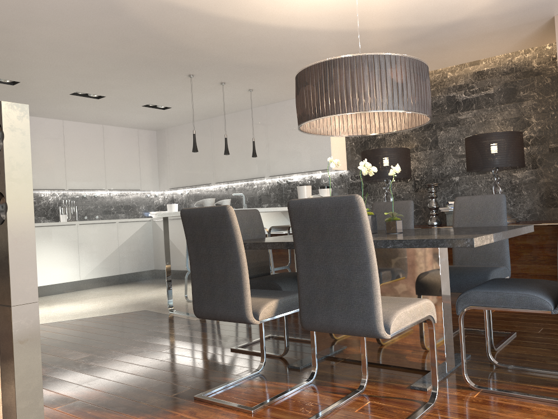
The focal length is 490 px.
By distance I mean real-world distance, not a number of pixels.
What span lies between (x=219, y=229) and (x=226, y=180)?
5.38m

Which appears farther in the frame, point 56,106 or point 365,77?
point 56,106

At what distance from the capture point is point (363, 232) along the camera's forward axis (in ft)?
6.08

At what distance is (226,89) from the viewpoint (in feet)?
20.3

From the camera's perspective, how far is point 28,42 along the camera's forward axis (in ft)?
14.6

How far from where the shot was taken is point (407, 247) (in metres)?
2.17

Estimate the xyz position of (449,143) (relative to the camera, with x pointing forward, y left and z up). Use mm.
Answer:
(5677, -2023, 791)

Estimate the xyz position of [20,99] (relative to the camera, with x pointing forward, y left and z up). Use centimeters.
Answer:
(638, 312, 134)

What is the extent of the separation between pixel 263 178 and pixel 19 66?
11.1 feet

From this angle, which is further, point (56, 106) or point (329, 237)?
point (56, 106)

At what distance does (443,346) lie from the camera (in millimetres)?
2545

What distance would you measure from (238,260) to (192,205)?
655 cm

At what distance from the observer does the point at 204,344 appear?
369 cm

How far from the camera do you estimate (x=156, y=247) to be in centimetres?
831

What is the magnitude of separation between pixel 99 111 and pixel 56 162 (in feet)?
3.53

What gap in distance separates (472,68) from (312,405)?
4.54m

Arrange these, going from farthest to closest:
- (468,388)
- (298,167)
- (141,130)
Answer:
(141,130) → (298,167) → (468,388)

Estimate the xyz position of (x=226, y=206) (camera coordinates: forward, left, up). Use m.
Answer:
(2.30, 0.24, 0.01)

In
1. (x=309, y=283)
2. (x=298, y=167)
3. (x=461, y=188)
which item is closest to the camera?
(x=309, y=283)

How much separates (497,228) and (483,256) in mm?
731

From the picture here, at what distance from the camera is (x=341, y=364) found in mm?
2908

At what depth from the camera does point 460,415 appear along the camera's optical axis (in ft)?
6.70

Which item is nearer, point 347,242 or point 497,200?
point 347,242
